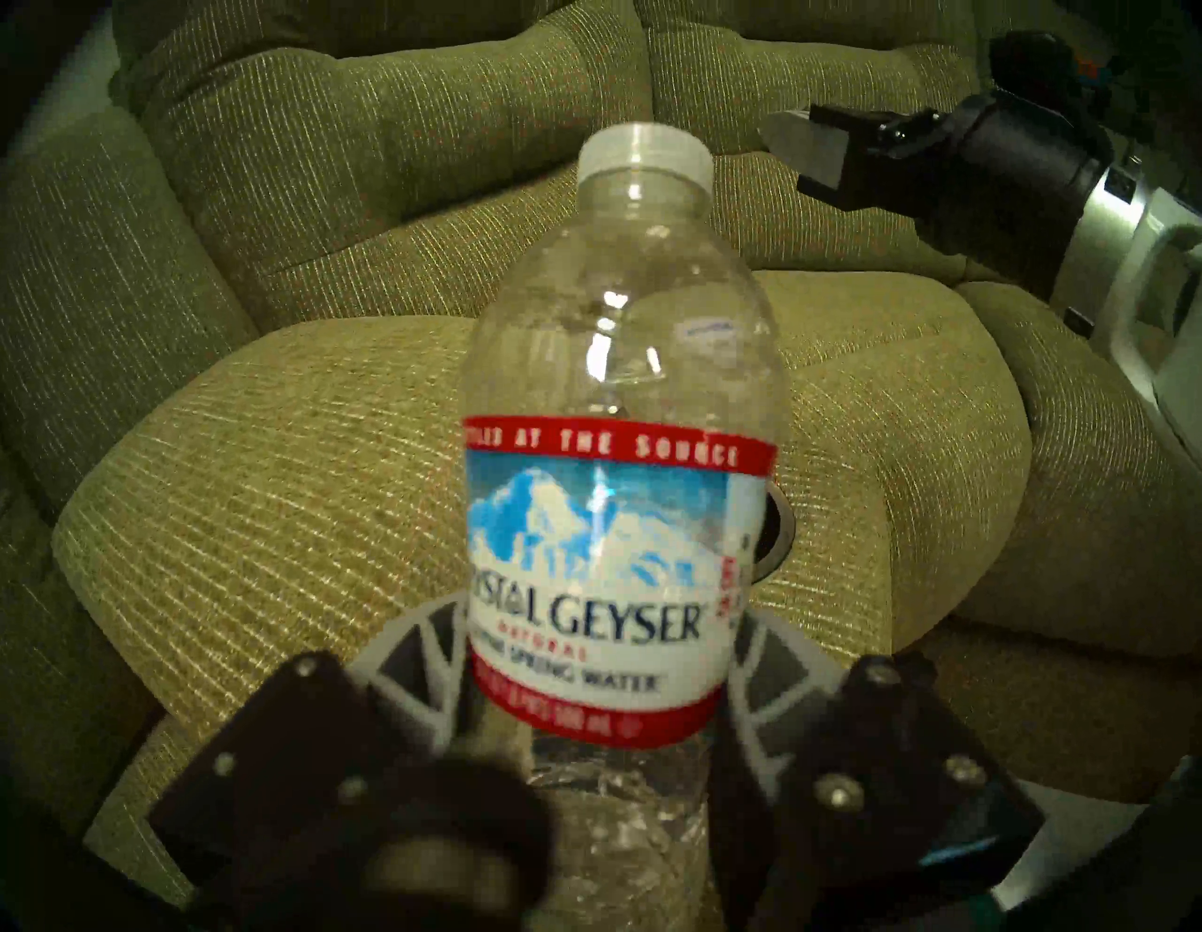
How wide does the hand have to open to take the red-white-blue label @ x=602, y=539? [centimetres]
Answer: Maybe 5.0cm.
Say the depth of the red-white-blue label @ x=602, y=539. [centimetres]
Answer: Its depth is about 7.1cm.
